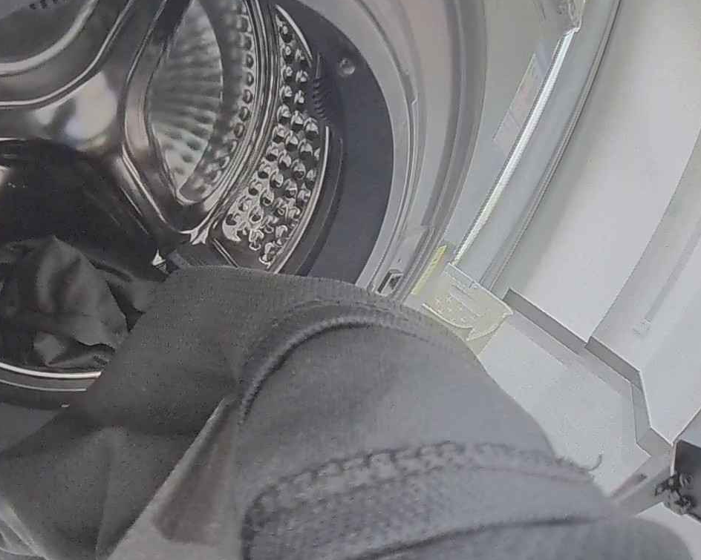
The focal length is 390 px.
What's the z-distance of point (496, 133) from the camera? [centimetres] ~30.5cm
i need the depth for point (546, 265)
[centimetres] ~226.6cm
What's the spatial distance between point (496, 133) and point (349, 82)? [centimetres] ~16.5cm
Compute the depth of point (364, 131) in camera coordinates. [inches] ~8.8in
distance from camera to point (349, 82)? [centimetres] ~19.5cm
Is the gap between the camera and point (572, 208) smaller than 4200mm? Yes
